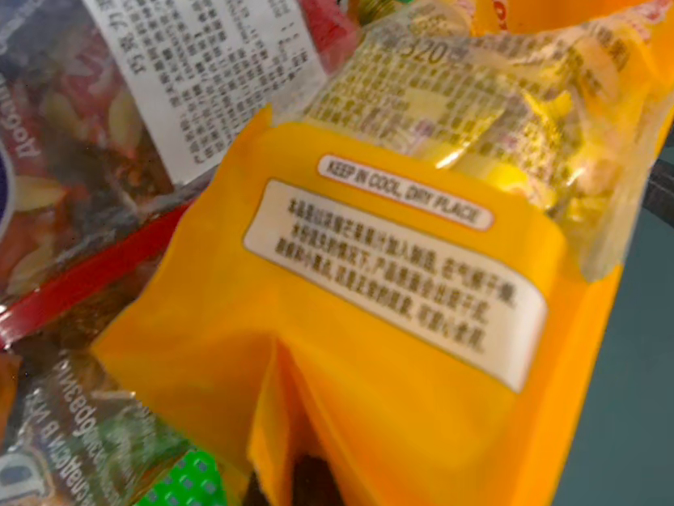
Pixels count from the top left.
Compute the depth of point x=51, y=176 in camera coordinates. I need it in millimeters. 112 mm
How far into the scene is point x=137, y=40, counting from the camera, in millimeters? 120 mm
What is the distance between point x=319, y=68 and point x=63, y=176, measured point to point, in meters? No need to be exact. 0.07 m
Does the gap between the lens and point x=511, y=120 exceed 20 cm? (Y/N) N
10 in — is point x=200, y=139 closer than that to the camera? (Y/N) Y
